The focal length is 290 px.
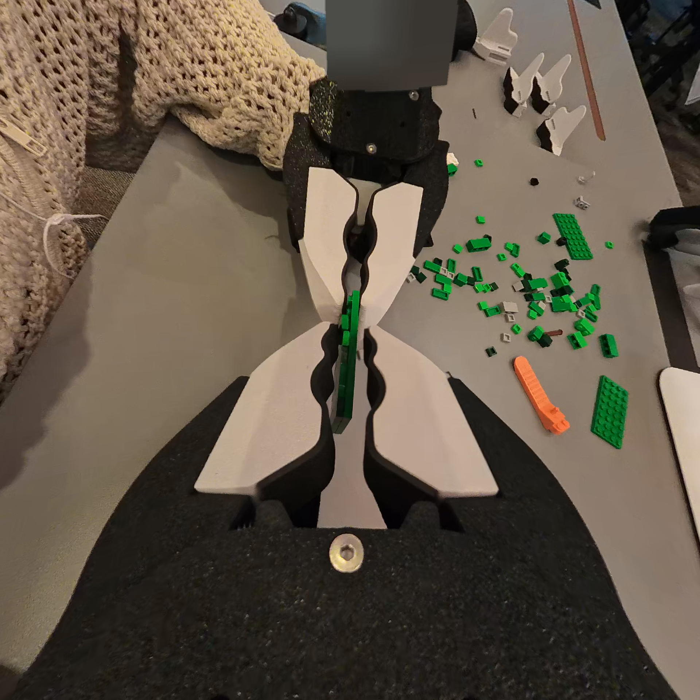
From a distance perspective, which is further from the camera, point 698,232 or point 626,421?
point 698,232

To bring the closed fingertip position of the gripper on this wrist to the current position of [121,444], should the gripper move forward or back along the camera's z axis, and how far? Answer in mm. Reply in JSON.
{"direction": "forward", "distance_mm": 33}

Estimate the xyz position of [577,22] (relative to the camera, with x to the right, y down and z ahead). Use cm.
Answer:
(51.5, -74.1, 66.4)

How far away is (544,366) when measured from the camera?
0.285 meters

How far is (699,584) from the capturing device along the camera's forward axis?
0.838ft

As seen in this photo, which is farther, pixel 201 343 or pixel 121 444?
pixel 201 343

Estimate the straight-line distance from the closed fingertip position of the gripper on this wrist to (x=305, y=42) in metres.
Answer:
0.434

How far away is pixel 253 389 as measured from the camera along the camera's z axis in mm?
89

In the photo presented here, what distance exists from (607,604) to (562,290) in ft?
1.135

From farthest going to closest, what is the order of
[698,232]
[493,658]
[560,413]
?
[698,232] → [560,413] → [493,658]

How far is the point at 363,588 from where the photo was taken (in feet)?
0.149

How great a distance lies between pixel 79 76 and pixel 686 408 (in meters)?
0.630

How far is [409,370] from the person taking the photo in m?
0.098

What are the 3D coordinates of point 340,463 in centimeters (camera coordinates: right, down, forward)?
(-0.7, 8.0, 20.7)

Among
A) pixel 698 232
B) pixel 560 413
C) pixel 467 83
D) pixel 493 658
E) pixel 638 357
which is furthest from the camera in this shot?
pixel 467 83

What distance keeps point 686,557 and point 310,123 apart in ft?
1.494

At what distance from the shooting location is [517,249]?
0.322 m

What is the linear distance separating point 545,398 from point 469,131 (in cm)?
33.7

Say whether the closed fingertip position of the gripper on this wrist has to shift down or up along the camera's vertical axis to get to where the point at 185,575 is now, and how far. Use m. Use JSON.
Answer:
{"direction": "down", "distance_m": 0.045}

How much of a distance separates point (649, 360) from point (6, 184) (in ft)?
1.818

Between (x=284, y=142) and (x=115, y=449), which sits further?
(x=284, y=142)

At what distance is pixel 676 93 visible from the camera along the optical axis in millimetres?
2492

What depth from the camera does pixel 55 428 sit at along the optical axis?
170 millimetres

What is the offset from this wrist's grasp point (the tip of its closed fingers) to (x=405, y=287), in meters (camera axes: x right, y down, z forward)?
(0.051, -0.047, 0.126)

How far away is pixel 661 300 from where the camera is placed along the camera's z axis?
369mm

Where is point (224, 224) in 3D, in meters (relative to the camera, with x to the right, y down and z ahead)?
(-0.103, -0.103, 0.240)

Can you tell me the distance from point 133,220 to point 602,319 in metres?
0.461
